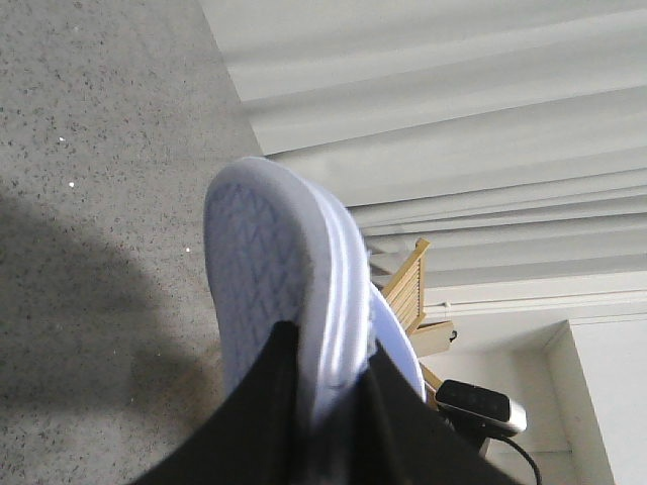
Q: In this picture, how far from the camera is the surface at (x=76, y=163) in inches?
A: 12.4
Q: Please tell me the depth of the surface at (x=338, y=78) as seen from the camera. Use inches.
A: 26.9
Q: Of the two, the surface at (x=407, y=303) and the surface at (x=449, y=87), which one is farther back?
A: surface at (x=407, y=303)
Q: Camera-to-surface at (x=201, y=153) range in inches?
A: 21.2
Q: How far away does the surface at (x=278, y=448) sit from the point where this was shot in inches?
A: 2.7
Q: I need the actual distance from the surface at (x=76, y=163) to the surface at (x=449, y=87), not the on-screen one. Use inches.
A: 22.0
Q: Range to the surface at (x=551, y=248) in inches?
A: 46.9
